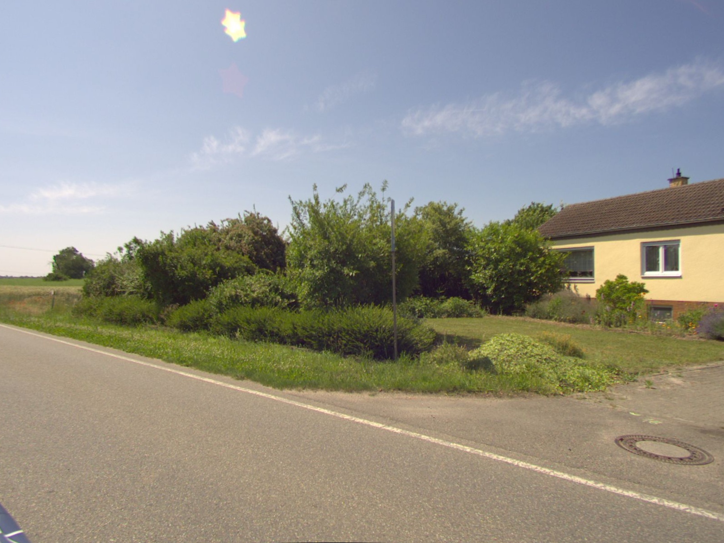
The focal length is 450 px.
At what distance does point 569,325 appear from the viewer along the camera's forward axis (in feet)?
51.8

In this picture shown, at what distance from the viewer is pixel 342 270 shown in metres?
9.29

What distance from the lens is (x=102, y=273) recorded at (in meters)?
18.3

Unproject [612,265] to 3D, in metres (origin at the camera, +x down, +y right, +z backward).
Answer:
(-0.26, 10.68, -20.05)

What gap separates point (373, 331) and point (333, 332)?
934mm

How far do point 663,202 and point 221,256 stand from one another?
60.8 feet

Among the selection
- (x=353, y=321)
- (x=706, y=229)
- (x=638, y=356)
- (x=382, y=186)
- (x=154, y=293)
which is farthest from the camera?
(x=706, y=229)

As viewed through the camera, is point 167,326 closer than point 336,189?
No

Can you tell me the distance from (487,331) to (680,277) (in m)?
9.38

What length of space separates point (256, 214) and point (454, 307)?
29.3 feet

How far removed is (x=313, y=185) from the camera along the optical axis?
30.9 feet

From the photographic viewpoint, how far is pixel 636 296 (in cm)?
1667

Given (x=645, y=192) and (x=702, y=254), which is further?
(x=645, y=192)

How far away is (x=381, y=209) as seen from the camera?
430 inches

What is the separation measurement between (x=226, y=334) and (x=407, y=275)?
453 centimetres

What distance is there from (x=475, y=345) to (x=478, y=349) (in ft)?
1.35

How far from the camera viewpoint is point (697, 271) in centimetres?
1728

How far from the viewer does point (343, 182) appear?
396 inches

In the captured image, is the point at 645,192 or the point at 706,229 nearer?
the point at 706,229

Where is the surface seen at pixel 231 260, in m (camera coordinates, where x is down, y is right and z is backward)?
(-0.37, -4.55, -15.43)

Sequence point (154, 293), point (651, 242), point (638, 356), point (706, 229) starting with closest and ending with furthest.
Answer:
point (638, 356) → point (154, 293) → point (706, 229) → point (651, 242)

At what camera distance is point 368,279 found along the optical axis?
10086mm

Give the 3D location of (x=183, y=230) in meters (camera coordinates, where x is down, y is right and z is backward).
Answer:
(-1.68, -7.48, -18.46)
